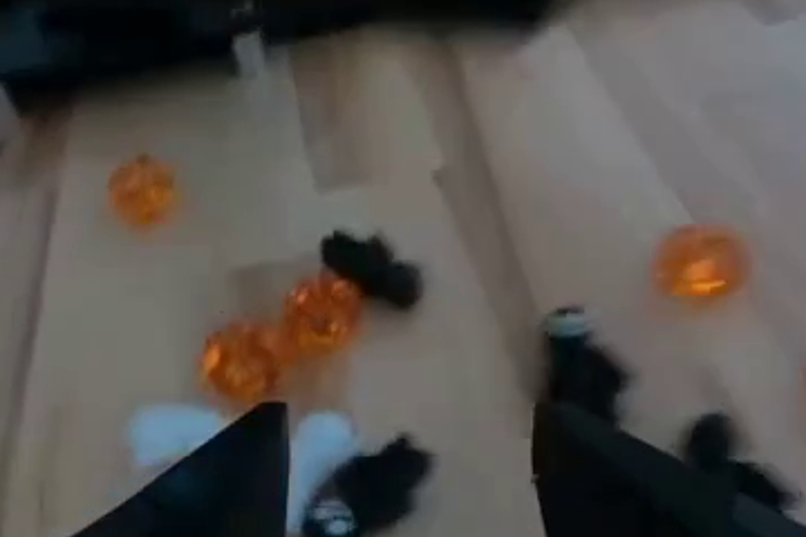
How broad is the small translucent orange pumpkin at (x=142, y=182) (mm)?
23 millimeters
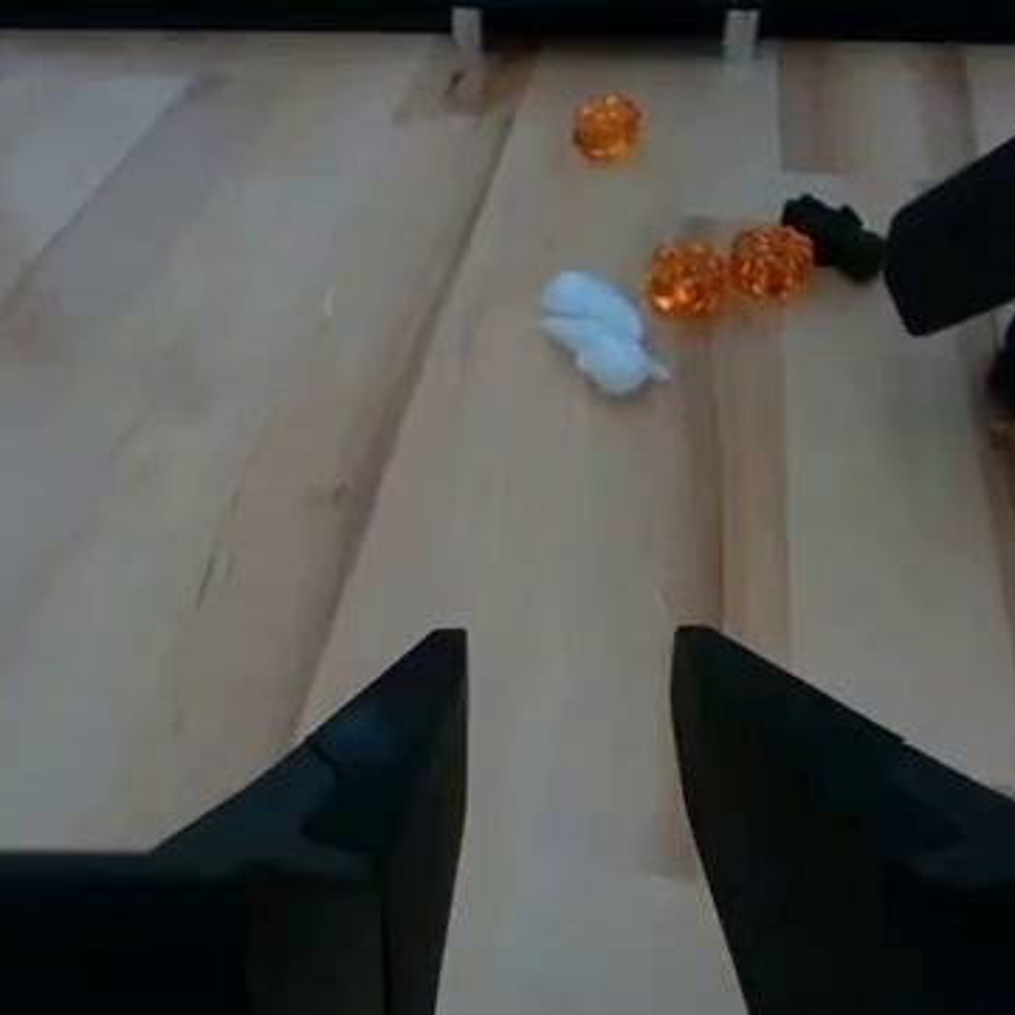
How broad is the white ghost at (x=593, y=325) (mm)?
20 millimeters
